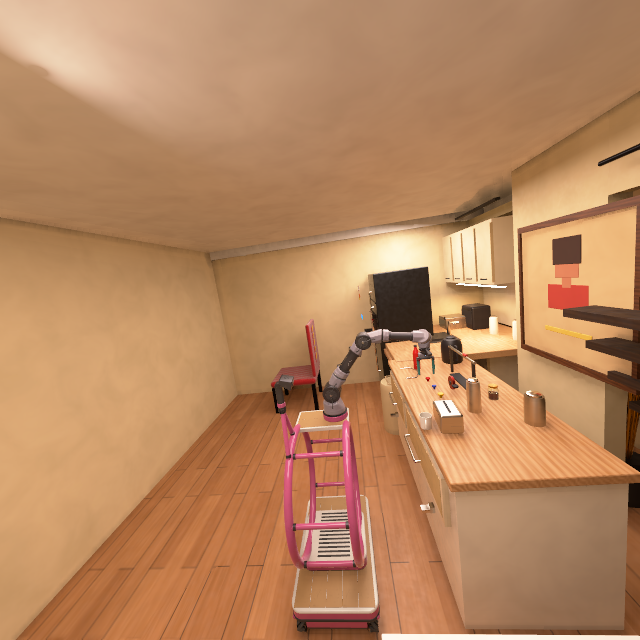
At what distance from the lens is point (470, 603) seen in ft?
4.731

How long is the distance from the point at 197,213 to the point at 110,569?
2.994 m

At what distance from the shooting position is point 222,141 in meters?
1.361

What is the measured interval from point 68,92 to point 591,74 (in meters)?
2.180

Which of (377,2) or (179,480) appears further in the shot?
(179,480)

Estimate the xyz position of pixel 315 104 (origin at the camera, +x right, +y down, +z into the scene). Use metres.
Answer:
(-0.020, -0.945, 1.178)

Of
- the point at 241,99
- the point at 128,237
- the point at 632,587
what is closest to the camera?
the point at 241,99

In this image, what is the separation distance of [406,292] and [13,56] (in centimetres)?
372.3

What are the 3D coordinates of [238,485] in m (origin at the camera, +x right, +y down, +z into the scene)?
(-0.851, 1.729, 2.806)

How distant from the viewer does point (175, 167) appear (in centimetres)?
155.8

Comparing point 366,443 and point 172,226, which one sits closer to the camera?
point 172,226

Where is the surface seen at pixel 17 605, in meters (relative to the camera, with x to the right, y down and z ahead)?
(-1.971, 1.860, 1.750)

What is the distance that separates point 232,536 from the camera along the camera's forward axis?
87.78 inches

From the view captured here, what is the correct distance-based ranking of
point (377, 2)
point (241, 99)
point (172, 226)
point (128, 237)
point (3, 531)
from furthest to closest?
point (128, 237)
point (172, 226)
point (3, 531)
point (241, 99)
point (377, 2)

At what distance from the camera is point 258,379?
5.180 meters

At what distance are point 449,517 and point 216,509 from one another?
2.114 m

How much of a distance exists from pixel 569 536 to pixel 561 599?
1.242 feet

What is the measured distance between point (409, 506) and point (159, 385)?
2967 mm

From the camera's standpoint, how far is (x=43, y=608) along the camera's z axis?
6.169 ft

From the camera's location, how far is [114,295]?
2771 mm

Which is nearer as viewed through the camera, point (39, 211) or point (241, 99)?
point (241, 99)

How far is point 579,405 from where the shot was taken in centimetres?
211.1

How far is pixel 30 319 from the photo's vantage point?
2018mm
